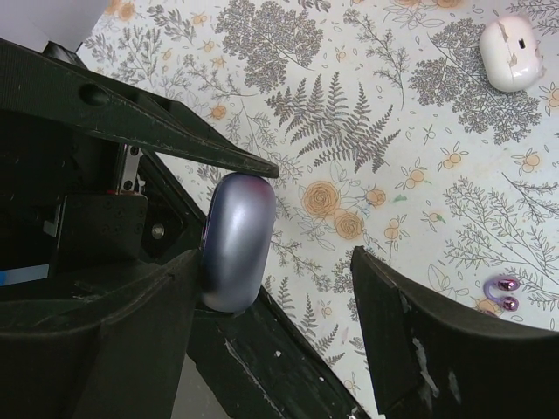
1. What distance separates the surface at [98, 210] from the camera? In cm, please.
17 cm
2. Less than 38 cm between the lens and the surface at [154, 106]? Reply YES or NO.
YES
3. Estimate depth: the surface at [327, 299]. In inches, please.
14 in
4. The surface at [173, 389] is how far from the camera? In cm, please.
11 cm
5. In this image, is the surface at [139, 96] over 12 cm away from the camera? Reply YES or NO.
YES
